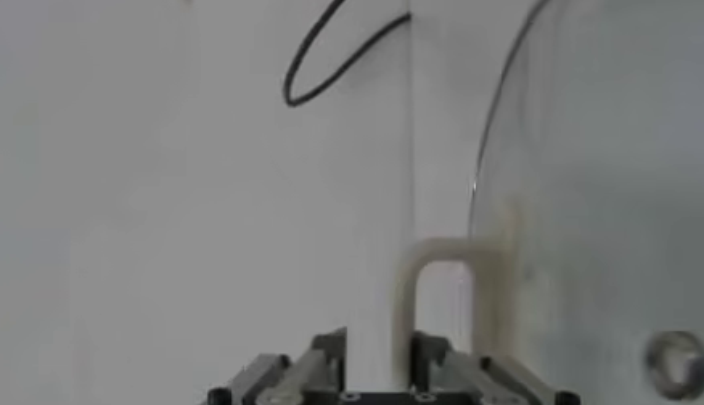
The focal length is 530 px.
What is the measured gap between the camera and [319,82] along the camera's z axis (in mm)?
525

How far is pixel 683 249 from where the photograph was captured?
6.85 inches

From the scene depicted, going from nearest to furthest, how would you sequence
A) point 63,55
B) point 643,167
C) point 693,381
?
point 693,381 < point 643,167 < point 63,55

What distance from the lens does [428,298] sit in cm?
48.7

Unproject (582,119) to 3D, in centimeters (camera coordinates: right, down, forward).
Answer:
(9.9, -3.6, 22.9)

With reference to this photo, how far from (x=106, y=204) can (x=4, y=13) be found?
0.649ft

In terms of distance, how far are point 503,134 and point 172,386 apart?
1.401 ft

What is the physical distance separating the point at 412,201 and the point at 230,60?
0.228 meters

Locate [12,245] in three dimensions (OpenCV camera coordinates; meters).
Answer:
(-0.335, 0.042, 0.514)

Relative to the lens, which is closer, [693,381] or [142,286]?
[693,381]

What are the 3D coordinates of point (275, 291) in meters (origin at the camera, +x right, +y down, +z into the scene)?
(-0.079, 0.092, 0.542)

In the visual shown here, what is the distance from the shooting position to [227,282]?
53.7cm

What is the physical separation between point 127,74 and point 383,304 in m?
0.340

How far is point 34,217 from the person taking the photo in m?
0.514

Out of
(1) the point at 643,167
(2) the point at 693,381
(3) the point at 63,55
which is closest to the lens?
(2) the point at 693,381

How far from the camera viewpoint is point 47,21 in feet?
1.623

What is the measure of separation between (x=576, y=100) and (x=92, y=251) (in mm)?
468

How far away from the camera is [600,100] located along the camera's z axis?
216 mm

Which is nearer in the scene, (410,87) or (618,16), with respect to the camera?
(618,16)

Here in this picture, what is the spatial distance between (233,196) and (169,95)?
0.115 m

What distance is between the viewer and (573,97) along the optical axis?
0.772 ft

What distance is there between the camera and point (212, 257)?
1.751ft

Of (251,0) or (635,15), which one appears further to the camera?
(251,0)
